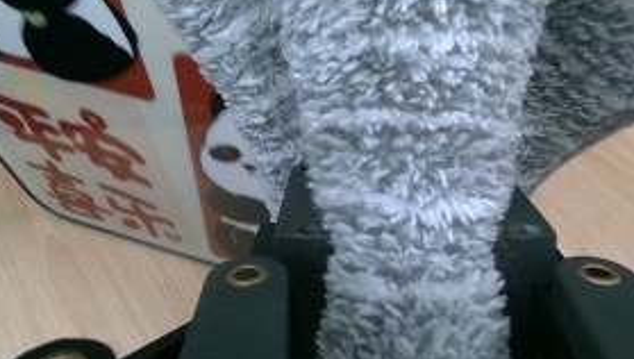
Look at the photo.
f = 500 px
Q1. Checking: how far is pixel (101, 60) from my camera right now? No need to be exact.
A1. 216 mm

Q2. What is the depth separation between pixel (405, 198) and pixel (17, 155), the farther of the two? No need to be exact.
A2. 240 mm

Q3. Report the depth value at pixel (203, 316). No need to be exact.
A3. 65 mm

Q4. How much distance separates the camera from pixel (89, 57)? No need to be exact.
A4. 217 mm

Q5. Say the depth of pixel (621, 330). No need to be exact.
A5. 58 mm

